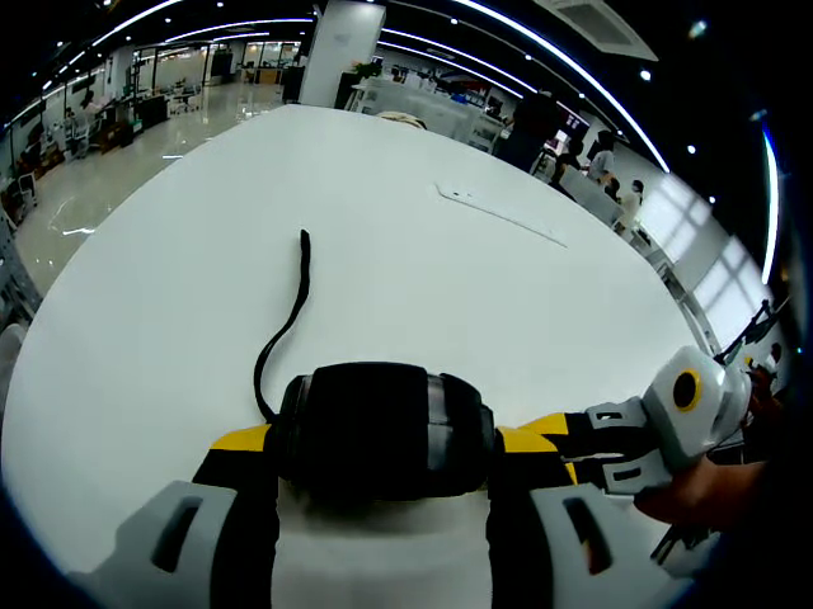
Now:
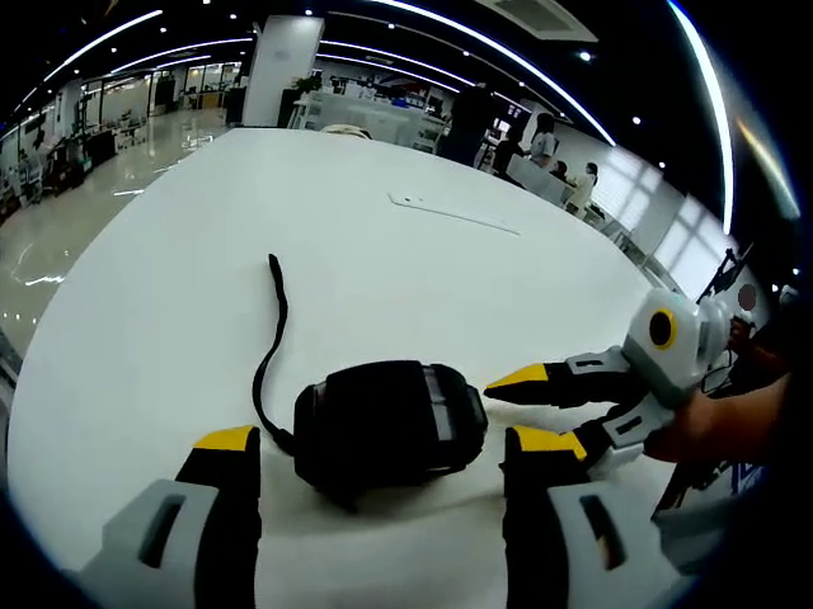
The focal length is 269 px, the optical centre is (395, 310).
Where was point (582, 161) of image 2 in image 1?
[630, 179]
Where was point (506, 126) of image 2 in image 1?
[563, 136]
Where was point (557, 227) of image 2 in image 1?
[601, 245]
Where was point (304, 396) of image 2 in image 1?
[292, 386]
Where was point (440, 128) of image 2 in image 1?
[497, 129]
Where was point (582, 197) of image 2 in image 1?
[629, 217]
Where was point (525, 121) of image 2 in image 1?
[582, 133]
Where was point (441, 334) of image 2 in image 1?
[468, 340]
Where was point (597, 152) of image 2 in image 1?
[651, 176]
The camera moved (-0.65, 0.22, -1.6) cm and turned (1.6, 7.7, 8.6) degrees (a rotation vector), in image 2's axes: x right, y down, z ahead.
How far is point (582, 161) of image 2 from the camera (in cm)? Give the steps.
In image 1: (630, 179)
Lens distortion: too large to triangulate
Estimated depth ≈ 439.9 cm
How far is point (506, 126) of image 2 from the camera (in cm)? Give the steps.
In image 1: (563, 136)
Lens distortion: too large to triangulate
Estimated depth ≈ 284.8 cm
